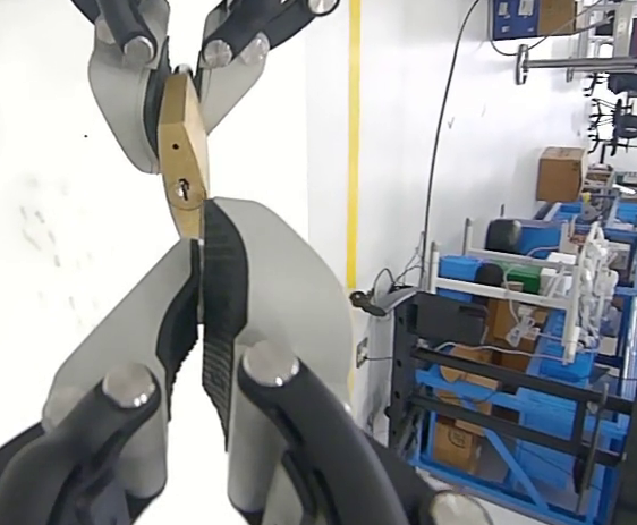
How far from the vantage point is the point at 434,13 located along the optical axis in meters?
2.729

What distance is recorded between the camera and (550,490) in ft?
9.261

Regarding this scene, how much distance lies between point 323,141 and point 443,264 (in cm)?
154.0

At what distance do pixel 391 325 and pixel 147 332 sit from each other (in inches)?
109.80

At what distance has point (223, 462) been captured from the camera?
48.8 centimetres

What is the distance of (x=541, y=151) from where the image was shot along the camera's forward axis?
5550mm

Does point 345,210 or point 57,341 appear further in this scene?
point 345,210

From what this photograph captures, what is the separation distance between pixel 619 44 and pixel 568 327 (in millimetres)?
3309

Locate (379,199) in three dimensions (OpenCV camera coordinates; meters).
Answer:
(0.273, -0.293, 2.547)

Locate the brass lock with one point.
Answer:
(180,163)

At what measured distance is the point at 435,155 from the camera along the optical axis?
3.138 meters

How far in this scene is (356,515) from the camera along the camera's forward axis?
0.074 meters

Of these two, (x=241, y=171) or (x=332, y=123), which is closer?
(x=241, y=171)

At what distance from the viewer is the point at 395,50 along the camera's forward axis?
2426 mm

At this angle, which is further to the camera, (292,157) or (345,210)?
(345,210)

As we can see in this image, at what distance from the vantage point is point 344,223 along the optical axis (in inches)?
90.72

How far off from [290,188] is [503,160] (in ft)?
13.716

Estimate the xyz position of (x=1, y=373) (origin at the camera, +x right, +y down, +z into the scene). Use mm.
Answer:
(-175, 64, 275)
